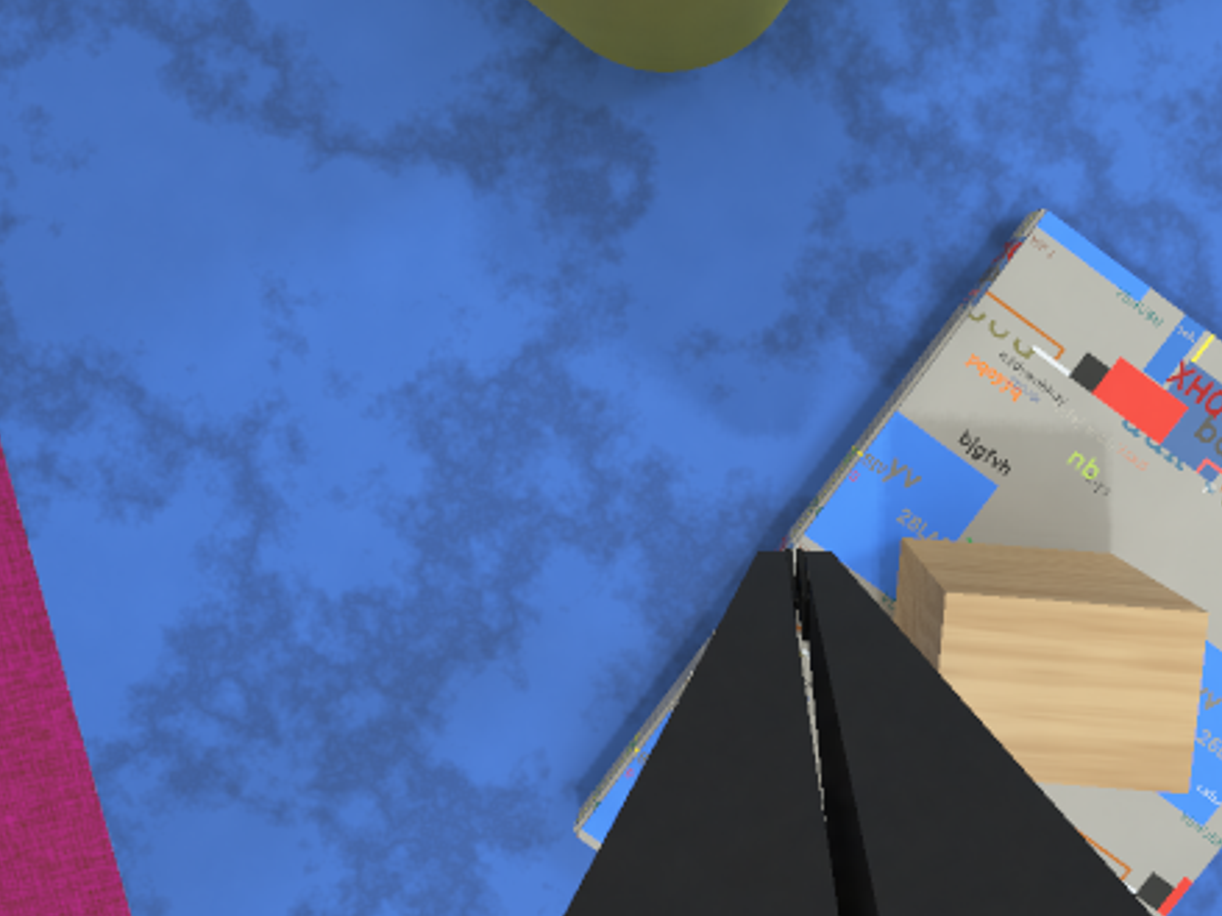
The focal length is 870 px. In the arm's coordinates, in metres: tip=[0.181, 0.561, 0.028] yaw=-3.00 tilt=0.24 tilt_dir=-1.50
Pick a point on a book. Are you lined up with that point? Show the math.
Book: at (1151, 483)
Going straight down, the gripper lands at: (782, 523)
Gap right in the image ≈ 0.079 m
Gap up in the image ≈ 0.011 m
Image right, in the arm's axes = (cos(yaw), sin(yaw)) = (cos(-3.00), sin(-3.00)) = (-0.990, -0.141)
Image up, in the arm's axes = (-sin(yaw), cos(yaw)) = (0.141, -0.990)
Move = gap right · image right + gap up · image up = 0.079 · (-0.990, -0.141) + 0.011 · (0.141, -0.990) = (-0.077, -0.022) m
Goal = tip + move = (0.181, 0.561) + (-0.077, -0.022) = (0.104, 0.539) m
Length of the move = √((-0.077)² + (-0.022)²) = 0.080 m
Lined up (within 0.02 m)? 0.080 ≥ 0.02, so no
